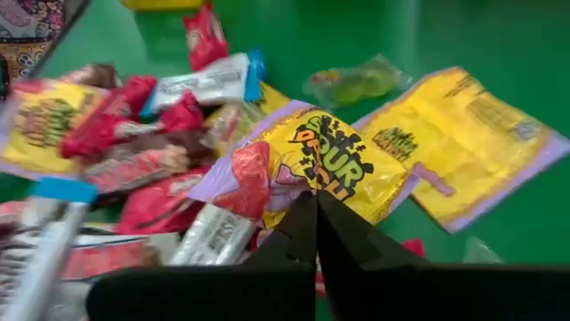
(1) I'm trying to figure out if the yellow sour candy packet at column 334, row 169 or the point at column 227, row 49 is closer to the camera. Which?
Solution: The yellow sour candy packet at column 334, row 169
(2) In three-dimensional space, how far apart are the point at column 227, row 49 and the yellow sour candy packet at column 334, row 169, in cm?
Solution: 15.8 centimeters
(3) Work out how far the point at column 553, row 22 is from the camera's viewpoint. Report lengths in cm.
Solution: 19.5 centimeters
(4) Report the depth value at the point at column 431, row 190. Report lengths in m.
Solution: 0.154 meters
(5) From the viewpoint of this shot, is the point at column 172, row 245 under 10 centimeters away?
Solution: No
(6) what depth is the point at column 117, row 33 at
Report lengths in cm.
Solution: 30.3 centimeters
